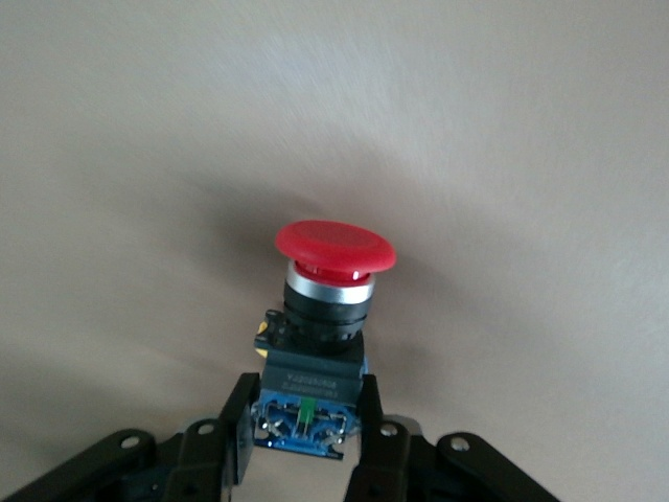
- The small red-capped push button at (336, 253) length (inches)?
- around 1.5 in
